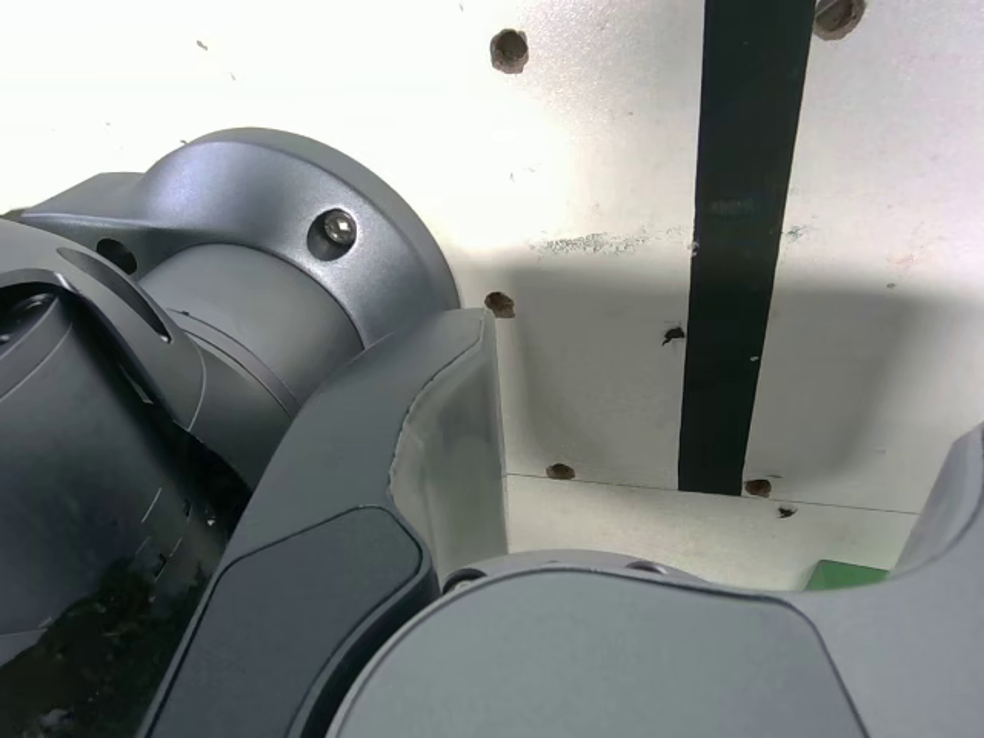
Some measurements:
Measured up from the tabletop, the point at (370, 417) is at 8.5 cm.
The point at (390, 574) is 11.0 cm above the tabletop.
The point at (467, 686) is 12.1 cm above the tabletop.
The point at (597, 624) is 11.4 cm above the tabletop.
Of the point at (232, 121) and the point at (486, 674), the point at (486, 674) is higher.
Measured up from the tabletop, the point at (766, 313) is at 0.0 cm.
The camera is 14.3 cm above the tabletop.
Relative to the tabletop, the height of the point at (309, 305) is 3.0 cm.
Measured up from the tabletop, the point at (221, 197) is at 1.9 cm.
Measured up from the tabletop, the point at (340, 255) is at 1.8 cm.
